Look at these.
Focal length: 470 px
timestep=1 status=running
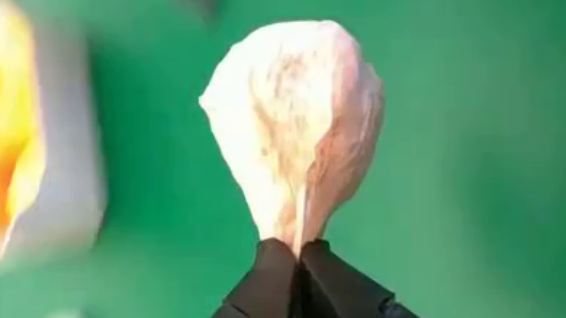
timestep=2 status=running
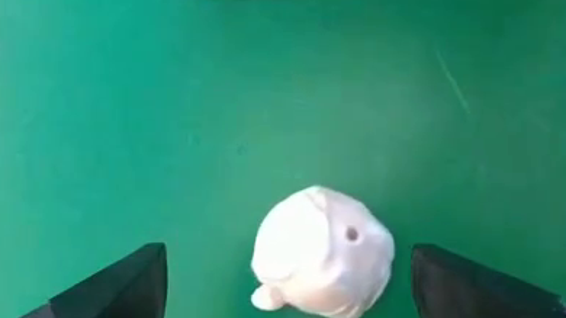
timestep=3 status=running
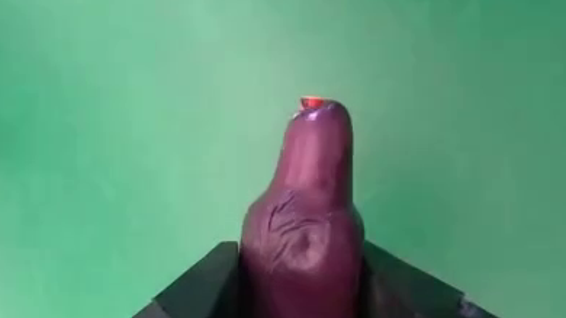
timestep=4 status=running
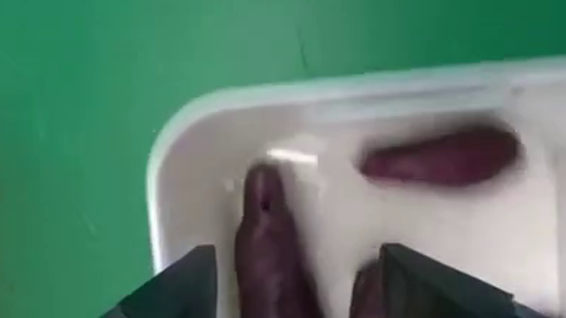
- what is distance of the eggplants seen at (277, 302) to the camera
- 17.5 centimeters
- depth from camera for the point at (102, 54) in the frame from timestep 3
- 25.9 centimeters
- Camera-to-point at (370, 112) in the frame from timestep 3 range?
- 23.2 centimeters
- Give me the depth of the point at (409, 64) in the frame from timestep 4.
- 20.6 centimeters
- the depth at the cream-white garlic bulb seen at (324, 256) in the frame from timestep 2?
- 11.0 centimeters
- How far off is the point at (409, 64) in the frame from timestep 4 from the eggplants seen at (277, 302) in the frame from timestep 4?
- 11.4 centimeters
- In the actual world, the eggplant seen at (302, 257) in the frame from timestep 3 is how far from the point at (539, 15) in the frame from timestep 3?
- 19.0 centimeters
